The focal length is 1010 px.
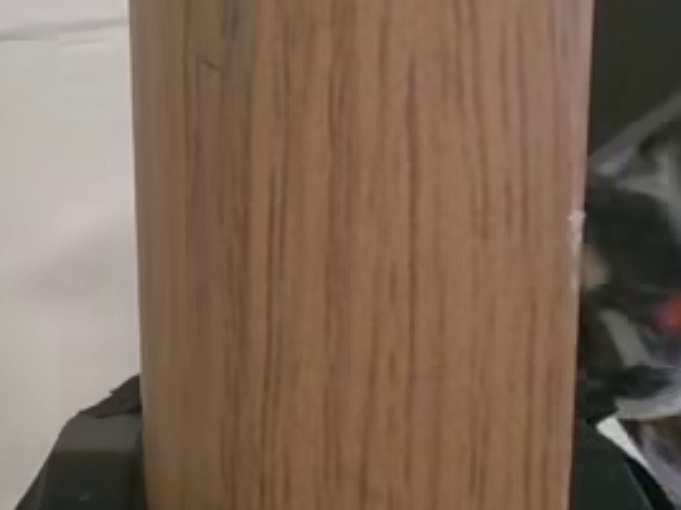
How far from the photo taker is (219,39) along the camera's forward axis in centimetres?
6.3

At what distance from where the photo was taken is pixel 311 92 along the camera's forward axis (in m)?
0.062

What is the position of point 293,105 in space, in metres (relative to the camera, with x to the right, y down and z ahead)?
(-0.003, -0.009, 0.062)

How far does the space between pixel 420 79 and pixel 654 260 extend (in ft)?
0.648

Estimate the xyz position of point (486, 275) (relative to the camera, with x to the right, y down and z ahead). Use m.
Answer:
(0.009, 0.001, 0.065)

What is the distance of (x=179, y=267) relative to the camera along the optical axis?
2.56 inches

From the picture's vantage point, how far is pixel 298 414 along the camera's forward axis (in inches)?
2.46

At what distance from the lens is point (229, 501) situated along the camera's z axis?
2.48 inches

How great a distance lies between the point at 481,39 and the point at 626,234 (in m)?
0.197

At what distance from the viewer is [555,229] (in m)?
0.067

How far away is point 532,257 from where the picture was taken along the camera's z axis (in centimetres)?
6.6

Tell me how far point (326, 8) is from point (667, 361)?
21.6 cm

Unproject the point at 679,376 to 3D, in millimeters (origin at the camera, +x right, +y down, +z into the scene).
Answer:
(84, 31, 261)

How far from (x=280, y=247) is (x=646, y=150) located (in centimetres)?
20.3

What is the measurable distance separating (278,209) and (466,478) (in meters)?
0.021

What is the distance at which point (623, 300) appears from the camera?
9.98 inches

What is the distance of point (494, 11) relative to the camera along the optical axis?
65 millimetres
